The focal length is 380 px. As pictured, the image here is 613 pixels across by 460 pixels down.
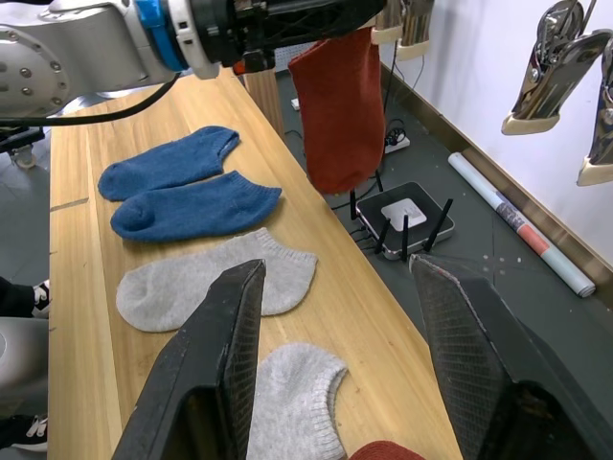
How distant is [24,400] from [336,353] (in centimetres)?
28.9

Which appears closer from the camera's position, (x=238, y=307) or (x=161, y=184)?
(x=238, y=307)

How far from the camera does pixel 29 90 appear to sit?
206mm

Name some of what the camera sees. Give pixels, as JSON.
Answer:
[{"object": "router", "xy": [402, 216]}, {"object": "rust red sock", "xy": [339, 114]}]

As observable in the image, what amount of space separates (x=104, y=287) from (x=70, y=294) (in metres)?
0.03

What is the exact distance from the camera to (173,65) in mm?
223

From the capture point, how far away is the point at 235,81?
572 millimetres

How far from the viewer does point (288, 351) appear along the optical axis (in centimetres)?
27.6

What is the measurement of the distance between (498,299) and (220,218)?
12.77 inches

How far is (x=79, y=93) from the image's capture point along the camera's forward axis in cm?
21.8

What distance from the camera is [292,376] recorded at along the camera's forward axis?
262 millimetres

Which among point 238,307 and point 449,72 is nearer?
point 238,307

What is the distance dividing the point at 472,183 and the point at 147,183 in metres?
1.03

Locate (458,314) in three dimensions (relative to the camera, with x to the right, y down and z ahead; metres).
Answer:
(0.030, 0.017, 0.074)

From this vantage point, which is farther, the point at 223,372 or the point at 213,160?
the point at 213,160

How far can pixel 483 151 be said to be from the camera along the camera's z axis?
115.2 cm

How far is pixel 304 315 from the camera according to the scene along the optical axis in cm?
30.0

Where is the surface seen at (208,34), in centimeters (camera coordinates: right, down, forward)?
(-5.6, -11.0, 20.8)
